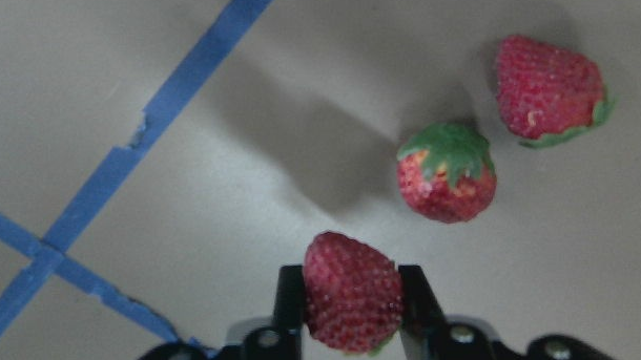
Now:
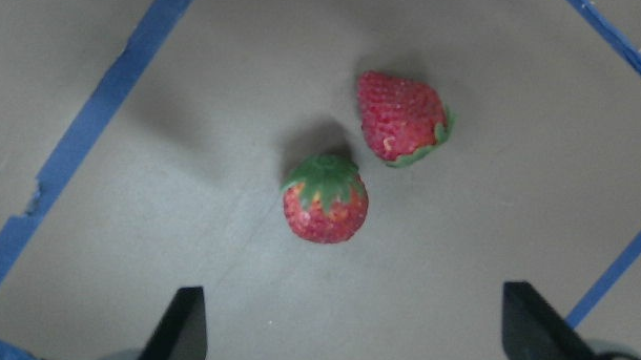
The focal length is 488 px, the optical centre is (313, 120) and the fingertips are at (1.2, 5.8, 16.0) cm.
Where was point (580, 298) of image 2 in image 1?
out of view
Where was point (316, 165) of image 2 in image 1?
[443, 133]
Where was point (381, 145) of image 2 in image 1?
[524, 119]
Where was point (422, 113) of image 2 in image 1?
[581, 88]
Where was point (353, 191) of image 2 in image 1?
[484, 167]
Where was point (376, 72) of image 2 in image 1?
[524, 37]
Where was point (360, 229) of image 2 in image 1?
[484, 212]
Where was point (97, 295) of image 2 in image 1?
[188, 240]
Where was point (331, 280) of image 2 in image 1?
[434, 265]
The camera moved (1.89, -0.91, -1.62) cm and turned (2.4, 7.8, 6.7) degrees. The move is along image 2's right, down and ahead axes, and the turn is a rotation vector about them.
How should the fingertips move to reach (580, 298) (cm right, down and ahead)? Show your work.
Match in image 1: out of view, so can't triangulate
Estimated depth: about 23.7 cm
Right of the camera = (x - centre x) * depth / focal length = (580 - 313) * 23.7 / 488 = 13.0 cm
Down from the camera = (y - centre y) * depth / focal length = (298 - 120) * 23.7 / 488 = 8.6 cm
From the fingertips = (right, down, depth) - fingertips = (13.0, 8.6, 23.7) - (1.2, 5.8, 16.0) = (11.8, 2.8, 7.7) cm
Between the fingers? no
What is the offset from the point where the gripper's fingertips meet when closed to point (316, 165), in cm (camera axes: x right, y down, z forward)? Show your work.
Match in image 1: (443, 133)
Lens distortion: small
With the camera's turn undone = (443, 133) rotated by (-2.4, -7.8, -6.7) degrees = (376, 142)
Disparity in x = 376 - 316 = 60 px
Pixels from centre = 376 - 313 = 63 px
Depth = (focal length * move right - pixels from centre * move ahead) / disparity = (488 * 1.89 - 63 * (-1.62)) / 60 = (922.32 - (-102.06)) / 60 = 1024.38 / 60 = 17.1 cm
Right of the camera = (x - centre x) * depth / focal length = (316 - 313) * 17.1 / 488 = 0.1 cm
Down from the camera = (y - centre y) * depth / focal length = (165 - 120) * 17.1 / 488 = 1.6 cm
From the fingertips = (right, down, depth) - fingertips = (0.1, 1.6, 17.1) - (1.2, 5.8, 16.0) = (-1.1, -4.2, 1.1) cm
Between the fingers? no
